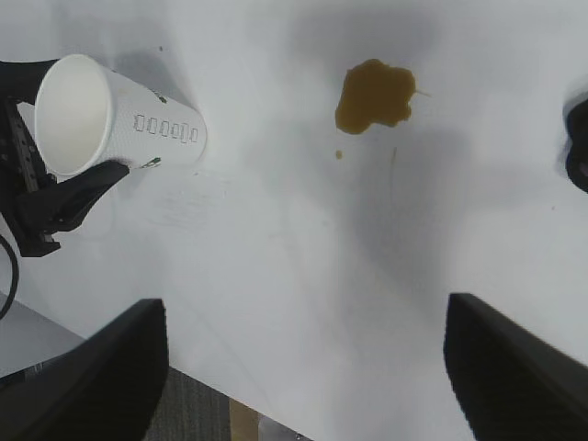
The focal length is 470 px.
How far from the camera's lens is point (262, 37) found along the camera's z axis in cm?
36.4

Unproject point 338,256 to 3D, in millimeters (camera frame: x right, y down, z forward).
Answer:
(30, 32, 353)

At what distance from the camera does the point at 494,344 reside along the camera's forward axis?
0.095 meters

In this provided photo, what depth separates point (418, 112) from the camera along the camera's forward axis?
30.4 cm

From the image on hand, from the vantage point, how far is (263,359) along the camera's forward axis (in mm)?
410

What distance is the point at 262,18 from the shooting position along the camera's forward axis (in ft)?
1.188

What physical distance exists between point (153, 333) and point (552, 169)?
243mm

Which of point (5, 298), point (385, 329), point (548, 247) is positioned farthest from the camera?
point (5, 298)

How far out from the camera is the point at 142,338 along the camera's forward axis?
10.4 cm

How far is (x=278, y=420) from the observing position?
0.422m

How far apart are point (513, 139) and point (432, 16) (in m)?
0.091

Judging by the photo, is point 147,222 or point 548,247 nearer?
point 548,247

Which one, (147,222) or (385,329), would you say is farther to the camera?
(147,222)

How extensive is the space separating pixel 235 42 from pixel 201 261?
19.3 centimetres

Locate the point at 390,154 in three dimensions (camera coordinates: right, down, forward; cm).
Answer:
(6.2, -4.0, 31.9)

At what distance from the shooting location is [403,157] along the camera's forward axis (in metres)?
0.314

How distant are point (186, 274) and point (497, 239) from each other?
0.279 m

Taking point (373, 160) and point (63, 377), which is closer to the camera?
point (63, 377)

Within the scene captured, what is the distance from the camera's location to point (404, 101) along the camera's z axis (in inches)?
12.15

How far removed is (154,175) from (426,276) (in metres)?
0.273

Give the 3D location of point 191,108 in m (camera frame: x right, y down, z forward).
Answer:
(-0.090, -0.088, 0.393)

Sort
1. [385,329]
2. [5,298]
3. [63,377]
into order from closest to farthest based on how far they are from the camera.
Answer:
[63,377] → [385,329] → [5,298]

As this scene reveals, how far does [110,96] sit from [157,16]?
0.524 feet
